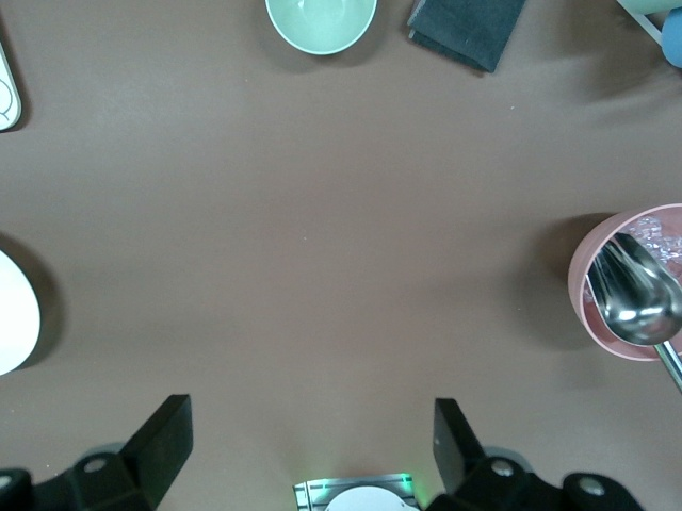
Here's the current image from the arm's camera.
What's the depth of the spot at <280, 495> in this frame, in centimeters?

approx. 68.5 cm

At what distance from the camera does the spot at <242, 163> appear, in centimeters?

approx. 53.6 cm

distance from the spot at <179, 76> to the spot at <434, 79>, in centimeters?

approx. 31.5 cm

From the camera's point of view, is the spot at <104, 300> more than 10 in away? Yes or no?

yes

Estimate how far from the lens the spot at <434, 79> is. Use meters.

approx. 0.507 m

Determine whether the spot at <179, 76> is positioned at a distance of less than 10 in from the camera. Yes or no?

no

